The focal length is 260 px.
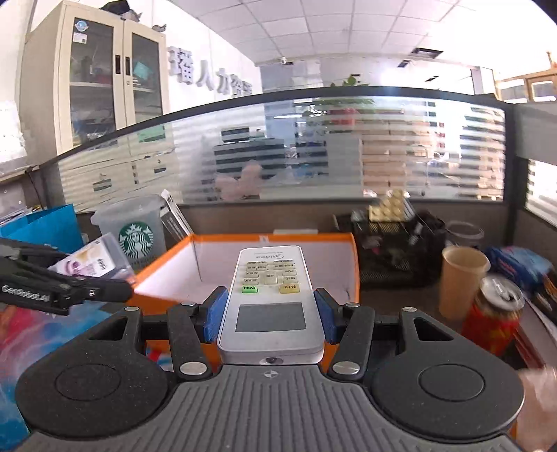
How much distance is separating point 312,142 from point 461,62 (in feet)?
17.86

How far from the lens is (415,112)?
1.310 ft

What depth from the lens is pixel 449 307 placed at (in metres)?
0.30

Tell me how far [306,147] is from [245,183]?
149 millimetres

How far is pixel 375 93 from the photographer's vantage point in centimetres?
40.9

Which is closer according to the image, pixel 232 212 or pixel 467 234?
pixel 467 234

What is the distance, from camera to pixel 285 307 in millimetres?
121

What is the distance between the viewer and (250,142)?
507 millimetres

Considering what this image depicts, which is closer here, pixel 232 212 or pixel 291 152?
pixel 291 152

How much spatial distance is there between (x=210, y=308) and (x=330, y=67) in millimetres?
5379

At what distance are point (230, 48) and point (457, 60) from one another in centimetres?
418.5

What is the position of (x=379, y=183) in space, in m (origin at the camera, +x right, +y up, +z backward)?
(0.215, 0.092, -0.468)

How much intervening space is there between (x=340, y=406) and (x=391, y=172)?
49.1cm

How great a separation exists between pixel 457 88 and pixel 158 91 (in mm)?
5491

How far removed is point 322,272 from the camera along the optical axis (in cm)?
41.6

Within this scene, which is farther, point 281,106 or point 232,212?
point 232,212

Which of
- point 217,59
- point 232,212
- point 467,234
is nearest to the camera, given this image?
point 467,234

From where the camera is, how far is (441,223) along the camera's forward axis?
390mm

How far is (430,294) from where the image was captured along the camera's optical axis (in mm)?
374

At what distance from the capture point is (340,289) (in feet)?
1.37

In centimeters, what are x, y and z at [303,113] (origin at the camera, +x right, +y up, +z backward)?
(6.7, 22.4, -46.0)

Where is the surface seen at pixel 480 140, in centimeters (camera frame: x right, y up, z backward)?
(42.9, 18.4, -37.2)

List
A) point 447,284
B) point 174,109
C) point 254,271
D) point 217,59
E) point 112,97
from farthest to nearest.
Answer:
point 217,59
point 174,109
point 112,97
point 447,284
point 254,271
